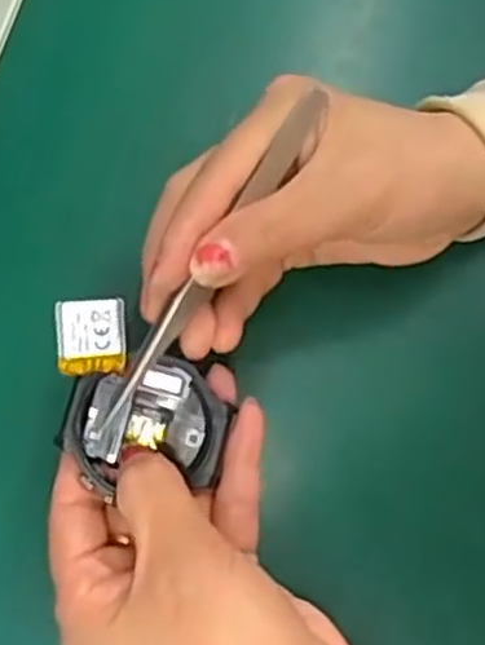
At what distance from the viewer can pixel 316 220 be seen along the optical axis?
9.88 inches

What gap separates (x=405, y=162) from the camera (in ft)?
0.864

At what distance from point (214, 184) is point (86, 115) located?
0.623 ft

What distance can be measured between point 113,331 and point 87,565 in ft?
0.234

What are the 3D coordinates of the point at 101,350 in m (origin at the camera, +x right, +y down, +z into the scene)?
(-0.045, 0.009, 0.263)

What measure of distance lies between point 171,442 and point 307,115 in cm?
11.7

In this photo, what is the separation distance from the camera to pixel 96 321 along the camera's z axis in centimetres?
26.3

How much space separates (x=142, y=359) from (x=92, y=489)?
4.5 cm

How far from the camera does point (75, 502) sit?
0.266 metres

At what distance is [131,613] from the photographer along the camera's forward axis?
0.233m

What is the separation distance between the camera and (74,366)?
260mm

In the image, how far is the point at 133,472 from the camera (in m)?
0.248

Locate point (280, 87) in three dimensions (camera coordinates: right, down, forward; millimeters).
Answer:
(12, -77, 266)

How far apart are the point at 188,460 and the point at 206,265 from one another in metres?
0.070

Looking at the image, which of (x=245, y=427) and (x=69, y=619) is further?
(x=245, y=427)

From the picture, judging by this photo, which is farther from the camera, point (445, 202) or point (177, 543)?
point (445, 202)

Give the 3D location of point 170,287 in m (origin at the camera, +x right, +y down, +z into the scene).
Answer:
(-0.022, -0.011, 0.253)

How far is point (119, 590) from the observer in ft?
0.797

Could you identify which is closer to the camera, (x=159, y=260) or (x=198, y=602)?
(x=198, y=602)
